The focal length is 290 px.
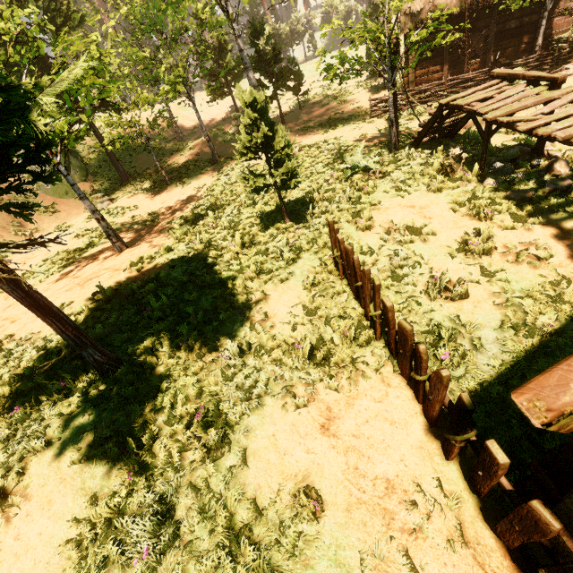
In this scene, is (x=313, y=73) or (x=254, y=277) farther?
(x=313, y=73)

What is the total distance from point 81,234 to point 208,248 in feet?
28.9

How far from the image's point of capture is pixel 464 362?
14.9 feet

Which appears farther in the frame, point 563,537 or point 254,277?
point 254,277

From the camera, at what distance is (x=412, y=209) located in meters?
7.38

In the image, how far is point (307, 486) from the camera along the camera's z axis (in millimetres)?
3732

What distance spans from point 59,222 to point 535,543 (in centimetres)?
2429

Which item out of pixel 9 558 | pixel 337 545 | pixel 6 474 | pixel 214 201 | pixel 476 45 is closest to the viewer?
pixel 337 545

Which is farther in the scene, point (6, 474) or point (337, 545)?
point (6, 474)

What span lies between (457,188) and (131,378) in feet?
28.5

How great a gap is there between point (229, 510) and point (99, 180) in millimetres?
25477

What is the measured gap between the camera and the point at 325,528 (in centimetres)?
341

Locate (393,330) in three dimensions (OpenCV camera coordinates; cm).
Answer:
(160, 66, 430)

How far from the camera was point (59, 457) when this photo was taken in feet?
14.4

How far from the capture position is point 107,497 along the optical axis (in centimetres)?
383

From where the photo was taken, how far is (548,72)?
41.6 feet

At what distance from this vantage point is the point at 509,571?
3053 millimetres

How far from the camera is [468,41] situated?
14867 mm

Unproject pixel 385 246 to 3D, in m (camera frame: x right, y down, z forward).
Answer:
(2.39, -0.96, 6.92)

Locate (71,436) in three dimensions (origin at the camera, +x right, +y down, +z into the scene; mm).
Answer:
(-3470, 2417, 4617)

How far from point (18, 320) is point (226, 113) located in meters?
33.6

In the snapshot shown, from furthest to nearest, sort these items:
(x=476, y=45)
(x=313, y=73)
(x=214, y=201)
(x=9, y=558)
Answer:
(x=313, y=73) > (x=476, y=45) > (x=214, y=201) > (x=9, y=558)

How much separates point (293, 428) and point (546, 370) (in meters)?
3.69
